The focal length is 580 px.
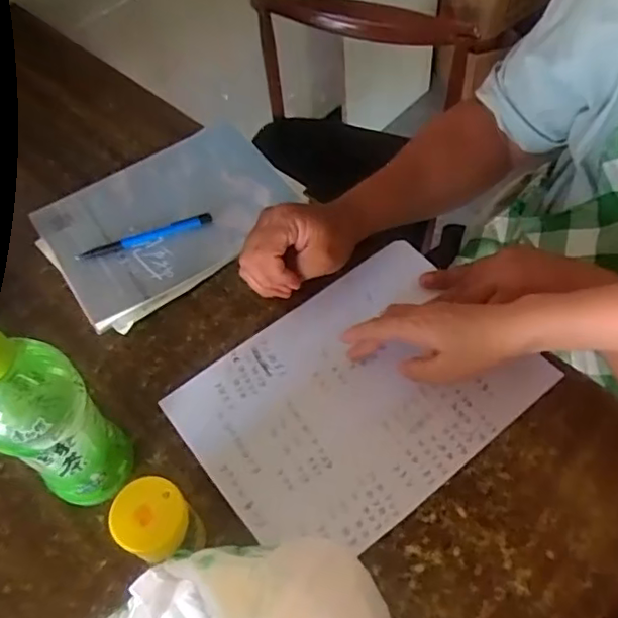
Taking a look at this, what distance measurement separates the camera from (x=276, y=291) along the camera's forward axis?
54.5 cm

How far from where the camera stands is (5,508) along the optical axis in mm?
476

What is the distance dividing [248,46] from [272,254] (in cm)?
101.0

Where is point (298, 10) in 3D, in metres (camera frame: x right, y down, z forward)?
(-0.018, -0.513, 1.003)

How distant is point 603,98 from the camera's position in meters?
0.536

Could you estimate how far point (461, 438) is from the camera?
1.617 ft

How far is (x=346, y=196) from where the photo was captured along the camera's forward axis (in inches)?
23.50

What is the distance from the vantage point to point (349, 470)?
48.4 cm

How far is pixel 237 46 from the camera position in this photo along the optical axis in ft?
4.393

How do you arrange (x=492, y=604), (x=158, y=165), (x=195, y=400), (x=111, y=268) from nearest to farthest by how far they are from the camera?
1. (x=492, y=604)
2. (x=195, y=400)
3. (x=111, y=268)
4. (x=158, y=165)

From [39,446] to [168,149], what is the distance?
1.376 feet

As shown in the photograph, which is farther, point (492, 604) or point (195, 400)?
point (195, 400)

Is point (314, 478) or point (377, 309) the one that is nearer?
point (314, 478)

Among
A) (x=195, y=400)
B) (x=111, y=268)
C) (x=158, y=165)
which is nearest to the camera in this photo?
(x=195, y=400)

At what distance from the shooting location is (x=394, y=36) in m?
1.005

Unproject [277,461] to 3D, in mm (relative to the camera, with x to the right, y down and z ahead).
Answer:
(-27, 128, 487)

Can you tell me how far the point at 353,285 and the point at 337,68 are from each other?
1158 mm

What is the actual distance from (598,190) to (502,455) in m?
0.295

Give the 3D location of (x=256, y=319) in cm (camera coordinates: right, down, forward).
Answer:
(-5.1, 1.0, 56.7)

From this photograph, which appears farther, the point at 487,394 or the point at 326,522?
the point at 487,394

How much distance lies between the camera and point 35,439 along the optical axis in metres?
0.345

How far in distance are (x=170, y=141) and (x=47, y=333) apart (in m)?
0.276

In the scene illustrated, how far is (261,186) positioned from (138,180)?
13.8cm
